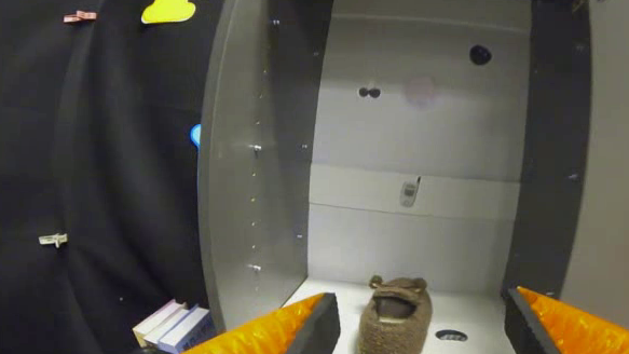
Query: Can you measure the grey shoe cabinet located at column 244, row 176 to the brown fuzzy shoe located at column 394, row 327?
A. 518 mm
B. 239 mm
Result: B
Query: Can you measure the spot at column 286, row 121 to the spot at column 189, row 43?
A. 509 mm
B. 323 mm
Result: A
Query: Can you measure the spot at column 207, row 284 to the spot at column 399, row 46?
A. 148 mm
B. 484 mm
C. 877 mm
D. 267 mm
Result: B
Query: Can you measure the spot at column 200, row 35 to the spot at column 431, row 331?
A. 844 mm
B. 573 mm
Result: A
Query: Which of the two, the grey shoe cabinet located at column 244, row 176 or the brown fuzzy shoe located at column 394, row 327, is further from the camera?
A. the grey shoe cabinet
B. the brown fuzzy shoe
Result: A
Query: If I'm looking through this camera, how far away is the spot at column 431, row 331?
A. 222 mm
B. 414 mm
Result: B
